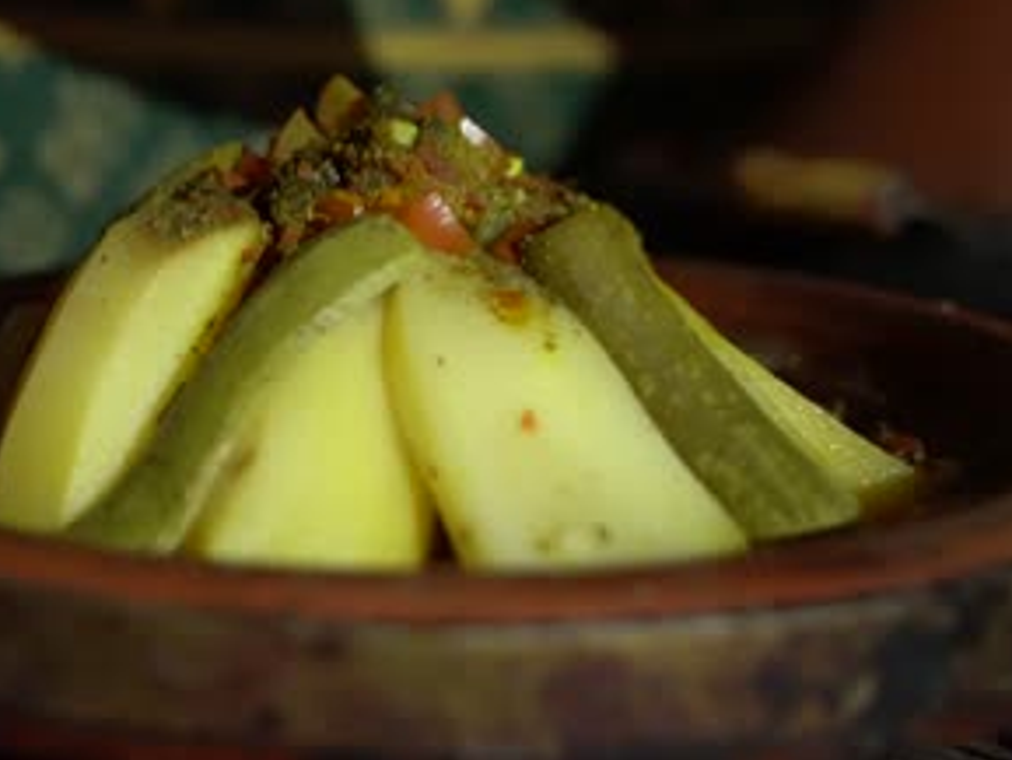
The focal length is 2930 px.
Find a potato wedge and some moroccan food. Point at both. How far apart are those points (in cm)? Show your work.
Potato wedge: at (534, 432), depth ~ 53.0 cm
Moroccan food: at (400, 372), depth ~ 54.3 cm
Offset in the image plane ~ 2.5 cm
Depth offset = 54.3 - 53.0 = 1.3 cm
Distance = sqrt(offset in the image plane**2 + depth offset**2) = sqrt(2.5**2 + 1.3**2) = 2.8 cm
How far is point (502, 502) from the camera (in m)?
0.521
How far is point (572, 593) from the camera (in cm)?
46.9
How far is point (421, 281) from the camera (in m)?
0.553
